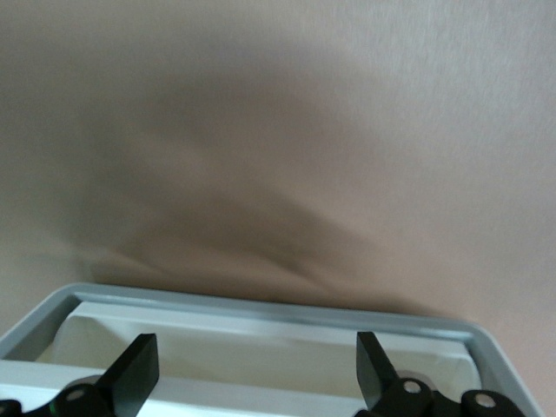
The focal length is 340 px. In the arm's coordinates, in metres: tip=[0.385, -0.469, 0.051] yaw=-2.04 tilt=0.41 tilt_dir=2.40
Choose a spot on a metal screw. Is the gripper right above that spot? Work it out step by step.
Metal screw: at (483, 400)
Going straight down, the gripper lands at: (275, 267)
Error right in the image ≈ 0.074 m
Error up in the image ≈ 0.040 m, ignoring height (the point only appears below the landing spot because of the viewpoint)
Image right, in the arm's axes = (cos(yaw), sin(yaw)) = (cos(-2.04), sin(-2.04)) = (-0.452, -0.892)
Image up, in the arm's axes = (-sin(yaw), cos(yaw)) = (0.892, -0.452)
Move = error right × image right + error up × image up = 0.074 × (-0.452, -0.892) + 0.040 × (0.892, -0.452) = (0.002, -0.084) m
Target = tip + move = (0.385, -0.469) + (0.002, -0.084) = (0.387, -0.553) m
Distance to move = √(0.002² + (-0.084)²) = 0.084 m
Lined up (within 0.02 m)? 0.084 ≥ 0.02, so no
